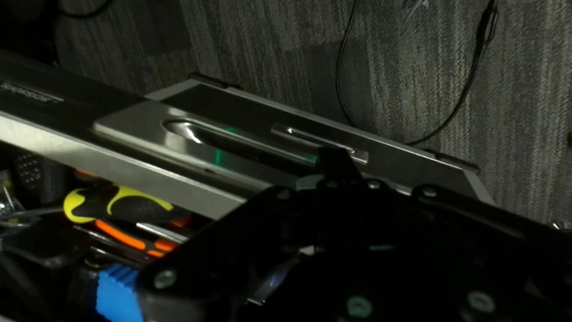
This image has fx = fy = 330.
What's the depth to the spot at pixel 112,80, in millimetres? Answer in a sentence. It's about 1180 mm away.
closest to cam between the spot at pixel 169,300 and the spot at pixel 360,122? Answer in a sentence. I'd say the spot at pixel 169,300.
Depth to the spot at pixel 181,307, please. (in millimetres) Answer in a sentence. Its depth is about 77 mm.
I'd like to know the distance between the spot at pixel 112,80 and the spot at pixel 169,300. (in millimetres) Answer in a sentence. It's about 1296 mm.
